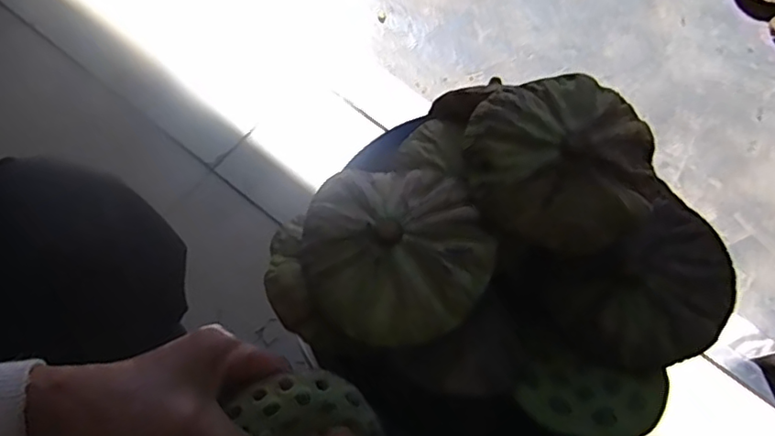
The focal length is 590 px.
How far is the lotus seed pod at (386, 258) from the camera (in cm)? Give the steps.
Endpoints: (300, 258), (496, 258)
True size ≈ 12.6 cm
Apparent size = 496 − 300 = 196 px
Distance = focal length × true size ÷ apparent size = 590 × 12.6 ÷ 196 = 37.9 cm
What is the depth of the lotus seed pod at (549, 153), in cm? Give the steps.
Endpoints: (464, 151), (654, 151)
True size ≈ 12.3 cm
Apparent size = 654 − 464 = 190 px
Distance = focal length × true size ÷ apparent size = 590 × 12.3 ÷ 190 = 38.2 cm
